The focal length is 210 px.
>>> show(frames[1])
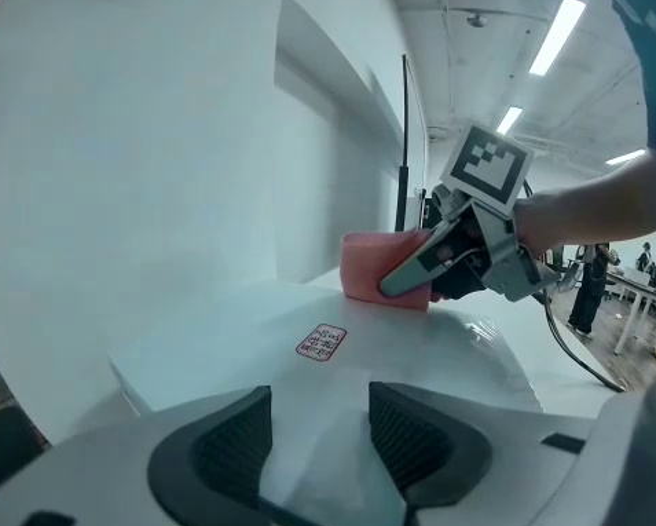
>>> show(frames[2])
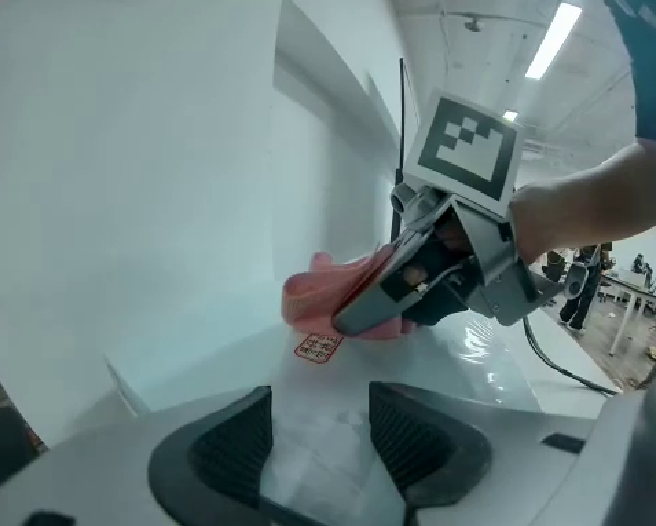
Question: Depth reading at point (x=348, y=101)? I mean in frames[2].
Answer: approx. 88.0 centimeters

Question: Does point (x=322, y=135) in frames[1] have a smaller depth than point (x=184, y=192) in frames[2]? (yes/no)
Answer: no

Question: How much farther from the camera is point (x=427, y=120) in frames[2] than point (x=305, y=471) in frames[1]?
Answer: 4.4 centimeters

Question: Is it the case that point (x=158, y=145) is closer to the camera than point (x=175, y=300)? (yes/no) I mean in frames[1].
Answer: yes

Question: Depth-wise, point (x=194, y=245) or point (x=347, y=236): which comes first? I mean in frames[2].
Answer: point (x=194, y=245)

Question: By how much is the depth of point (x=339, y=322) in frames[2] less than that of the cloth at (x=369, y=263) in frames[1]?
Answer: 6.6 centimeters

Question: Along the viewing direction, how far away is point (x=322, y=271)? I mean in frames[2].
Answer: approx. 15.1 centimeters

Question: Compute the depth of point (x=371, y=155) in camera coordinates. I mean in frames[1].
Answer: approx. 136.6 centimeters

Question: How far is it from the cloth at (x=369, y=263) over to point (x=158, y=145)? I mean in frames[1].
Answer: approx. 26.8 centimeters

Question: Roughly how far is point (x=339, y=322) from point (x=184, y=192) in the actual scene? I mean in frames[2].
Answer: approx. 23.8 centimeters

